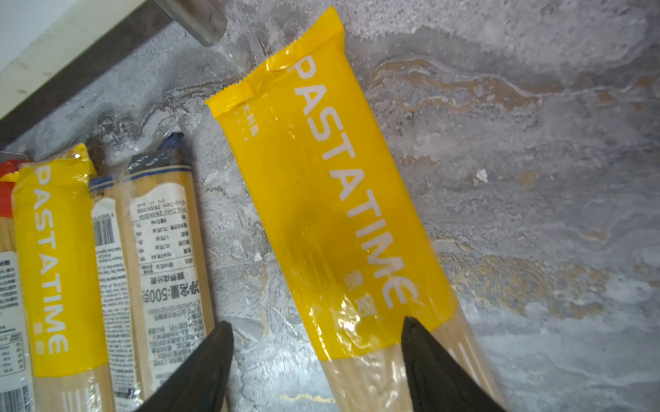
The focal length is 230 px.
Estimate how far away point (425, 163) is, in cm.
13.2
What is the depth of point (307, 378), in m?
0.151
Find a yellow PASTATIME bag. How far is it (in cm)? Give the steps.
Location: (51, 205)
Opposite edges: (51, 160), (66, 375)
Apparent size = √((66 − 51)² + (375 − 160)²) = 216 px
Physical size ≈ 14.9 cm
Depth = focal length × physical size / apparent size = 230 × 14.9 / 216 = 15.9 cm
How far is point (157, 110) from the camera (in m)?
0.179
